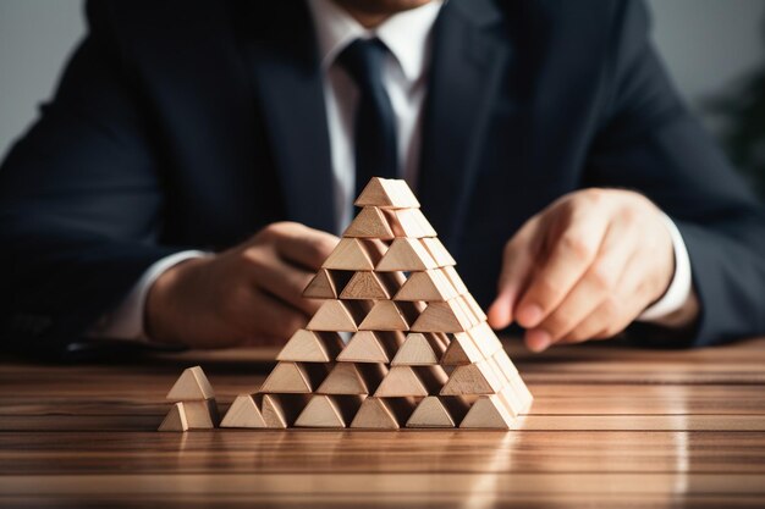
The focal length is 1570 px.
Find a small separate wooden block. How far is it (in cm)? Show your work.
Location: (191, 386)
Opposite edges: (168, 393), (209, 382)
Size in the image = sqrt((209 - 168)^2 + (393 - 382)^2) = 42 px
True size ≈ 3.3 cm
Distance from the camera = focal length * true size / size in the image = 1570 * 3.3 / 42 = 123.4 cm
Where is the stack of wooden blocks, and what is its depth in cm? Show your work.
Location: (390, 337)
Opposite edges: (265, 427), (456, 274)
Size in the image = sqrt((456 - 265)^2 + (427 - 274)^2) = 245 px
True size ≈ 18.8 cm
Distance from the camera = focal length * true size / size in the image = 1570 * 18.8 / 245 = 120.5 cm
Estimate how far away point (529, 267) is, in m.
1.541
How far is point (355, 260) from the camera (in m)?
1.200
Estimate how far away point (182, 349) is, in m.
1.699
